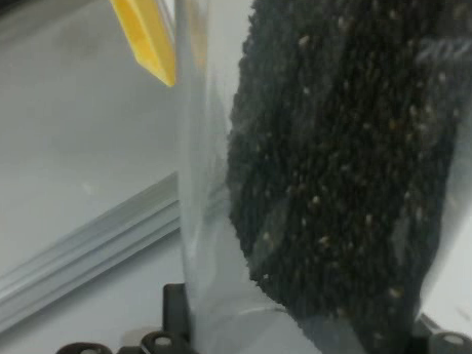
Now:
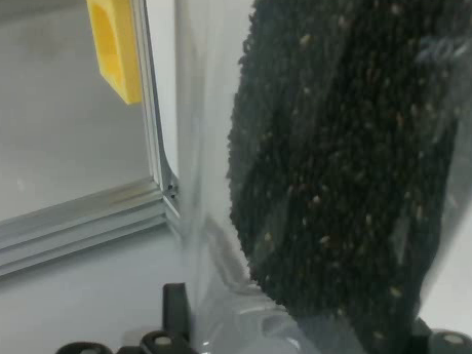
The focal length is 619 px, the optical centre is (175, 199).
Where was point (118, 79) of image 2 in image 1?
[154, 63]
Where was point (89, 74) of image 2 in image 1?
[131, 61]
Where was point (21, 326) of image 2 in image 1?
[115, 327]
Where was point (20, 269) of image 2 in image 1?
[102, 271]
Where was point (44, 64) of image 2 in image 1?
[86, 61]
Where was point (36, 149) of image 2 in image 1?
[95, 148]
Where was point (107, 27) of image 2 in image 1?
[132, 13]
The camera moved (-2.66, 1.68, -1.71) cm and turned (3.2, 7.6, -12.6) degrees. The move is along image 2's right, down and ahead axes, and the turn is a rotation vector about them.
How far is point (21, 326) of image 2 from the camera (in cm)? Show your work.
In image 1: (115, 327)
Lens distortion: small
With the camera's turn undone = (115, 327) rotated by (-3.2, -7.6, 12.6) degrees = (-2, 341)
Disparity in x = -2 - 21 = -23 px
Pixels from centre = -2 - 175 = -177 px
Depth = (focal length * move right - pixels from centre * move ahead) / disparity = (619 * (-2.66) - (-177) * (-1.71)) / (-23) = (-1646.54 - 302.67) / (-23) = -1949.21 / (-23) = 84.7 cm
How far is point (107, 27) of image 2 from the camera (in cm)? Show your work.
In image 1: (132, 13)
Lens distortion: small
With the camera's turn undone = (132, 13) rotated by (-3.2, -7.6, 12.6) degrees = (88, 34)
Disparity in x = 88 - 107 = -19 px
Pixels from centre = 88 - 175 = -87 px
Depth = (focal length * move right - pixels from centre * move ahead) / disparity = (619 * (-2.66) - (-87) * (-1.71)) / (-19) = (-1646.54 - 148.77) / (-19) = -1795.31 / (-19) = 94.5 cm
